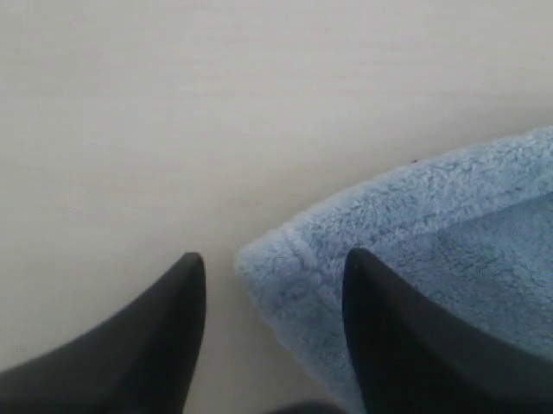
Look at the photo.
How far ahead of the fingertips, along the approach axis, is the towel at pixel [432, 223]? The towel at pixel [432, 223] lies ahead of the gripper tips, along the gripper axis, by 2.0 centimeters.
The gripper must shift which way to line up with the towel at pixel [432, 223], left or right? Measured against the claw, the towel at pixel [432, 223] lies right.
